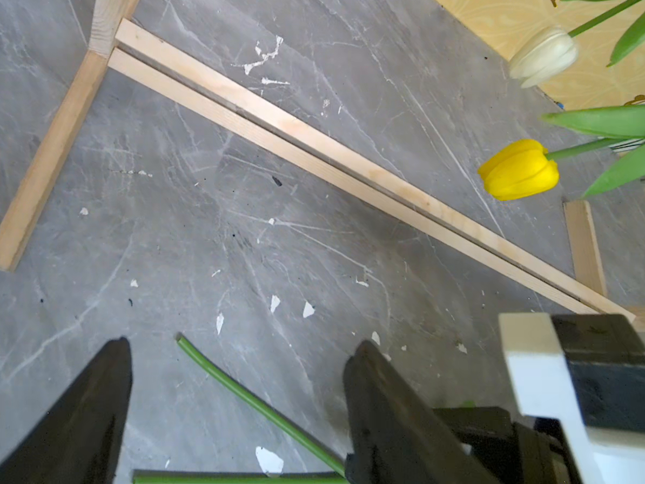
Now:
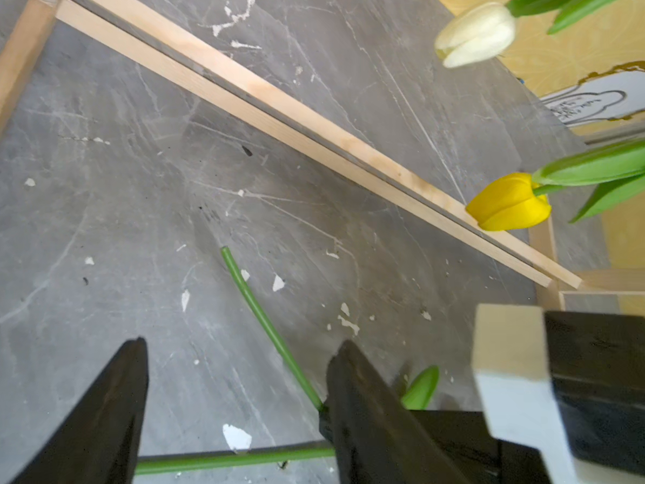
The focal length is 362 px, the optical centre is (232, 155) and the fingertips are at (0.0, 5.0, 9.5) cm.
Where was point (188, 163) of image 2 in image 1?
[222, 194]
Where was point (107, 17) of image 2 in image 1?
[151, 64]
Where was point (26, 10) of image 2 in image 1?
[84, 62]
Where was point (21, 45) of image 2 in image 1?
[80, 92]
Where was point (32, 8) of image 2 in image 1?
[89, 60]
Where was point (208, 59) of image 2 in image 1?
[241, 99]
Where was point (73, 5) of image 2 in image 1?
[122, 54]
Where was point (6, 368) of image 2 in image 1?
[61, 379]
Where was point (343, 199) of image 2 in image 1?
[372, 228]
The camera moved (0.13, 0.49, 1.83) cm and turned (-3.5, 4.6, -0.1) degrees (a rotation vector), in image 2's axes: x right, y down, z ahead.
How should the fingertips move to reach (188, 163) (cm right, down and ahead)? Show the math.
In image 1: (222, 194)
Lens distortion: small
Without the rotation = (222, 194) rotated by (3.5, -4.6, 0.1) degrees = (193, 172)
Shift in y = 172 - 163 = 9 px, too small to triangulate
Depth by eye: about 24.1 cm
Right of the camera = (x - centre x) * depth / focal length = (188 - 232) * 24.1 / 362 = -2.9 cm
Down from the camera = (y - centre y) * depth / focal length = (163 - 155) * 24.1 / 362 = 0.5 cm
Offset = (right, down, depth) - fingertips = (-2.9, 0.5, 24.1) - (0.0, 5.0, 9.5) = (-2.9, -4.5, 14.6) cm
Would the fingertips close on that exact spot? no
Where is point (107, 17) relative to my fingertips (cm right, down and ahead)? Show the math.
In image 1: (151, 64)
Lens distortion: small, but non-square pixels can throw off triangulation
Depth by eye: about 22.5 cm
Right of the camera: about -7.8 cm
Down from the camera: about -8.0 cm
Offset = (right, down, depth) - fingertips = (-7.8, -8.0, 22.5) - (0.0, 5.0, 9.5) = (-7.8, -13.0, 13.0) cm
Would the fingertips close on that exact spot? no
